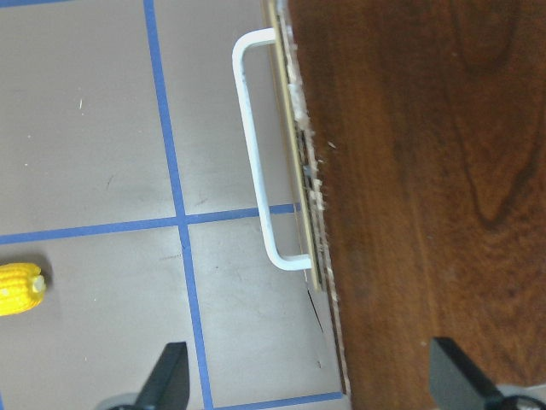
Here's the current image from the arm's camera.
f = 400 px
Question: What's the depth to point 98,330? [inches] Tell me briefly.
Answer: Seen from the camera, point 98,330 lies at a depth of 18 in.

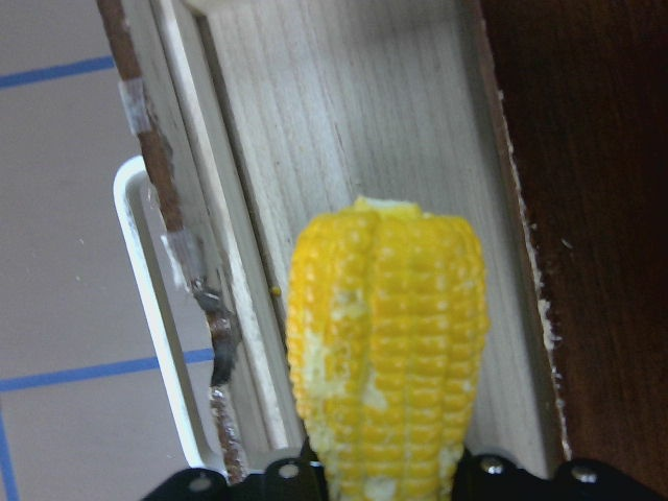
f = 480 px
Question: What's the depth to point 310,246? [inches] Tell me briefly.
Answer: Seen from the camera, point 310,246 lies at a depth of 4 in.

